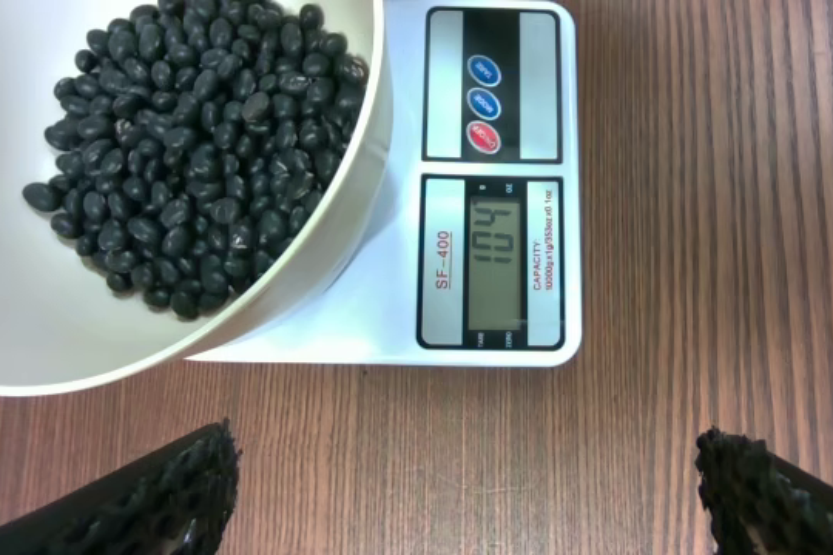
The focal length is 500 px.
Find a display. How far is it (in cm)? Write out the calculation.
Pixel: (495, 213)
Edges: (494, 331), (496, 198)
Span in pixels = sqrt((496 - 494)**2 + (331 - 198)**2) = 133 px
True span ~ 5.2 cm
Depth = focal length * true span / span in pixels = 500 * 5.2 / 133 = 19.5 cm
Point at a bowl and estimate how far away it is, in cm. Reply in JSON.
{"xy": [73, 336], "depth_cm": 15.7}
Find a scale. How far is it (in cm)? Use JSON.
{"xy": [454, 293], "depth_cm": 19.1}
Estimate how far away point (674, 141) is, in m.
0.214
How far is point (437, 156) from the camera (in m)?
0.199
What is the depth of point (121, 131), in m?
0.174
